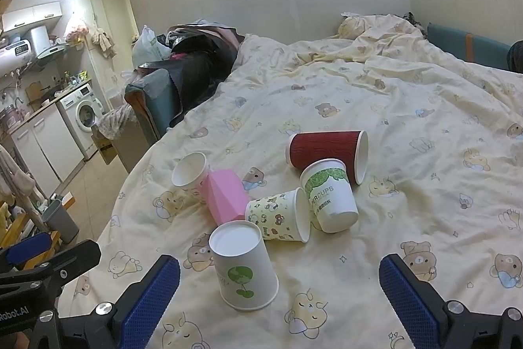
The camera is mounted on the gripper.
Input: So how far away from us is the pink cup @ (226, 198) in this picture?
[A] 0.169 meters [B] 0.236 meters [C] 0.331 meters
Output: [C] 0.331 meters
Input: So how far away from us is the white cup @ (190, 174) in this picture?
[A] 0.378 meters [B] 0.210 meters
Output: [A] 0.378 meters
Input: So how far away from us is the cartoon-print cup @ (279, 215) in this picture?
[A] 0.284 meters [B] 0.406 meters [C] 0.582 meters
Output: [A] 0.284 meters
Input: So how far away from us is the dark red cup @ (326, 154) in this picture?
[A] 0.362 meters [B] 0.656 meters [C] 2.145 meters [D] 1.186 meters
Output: [A] 0.362 meters
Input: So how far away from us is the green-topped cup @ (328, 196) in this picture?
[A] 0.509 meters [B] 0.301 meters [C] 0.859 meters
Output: [B] 0.301 meters
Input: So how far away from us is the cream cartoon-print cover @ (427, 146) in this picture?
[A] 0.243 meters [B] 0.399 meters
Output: [B] 0.399 meters
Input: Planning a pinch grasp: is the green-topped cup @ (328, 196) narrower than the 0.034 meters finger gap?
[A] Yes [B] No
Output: [B] No
